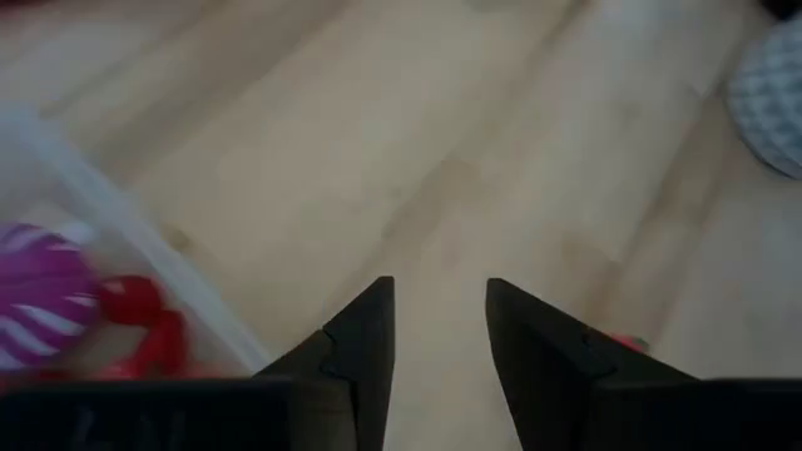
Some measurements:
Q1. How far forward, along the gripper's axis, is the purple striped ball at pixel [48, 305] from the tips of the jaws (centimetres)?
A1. 3 cm ahead.

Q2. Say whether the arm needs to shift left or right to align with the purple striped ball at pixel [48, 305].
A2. From what I can see, left.

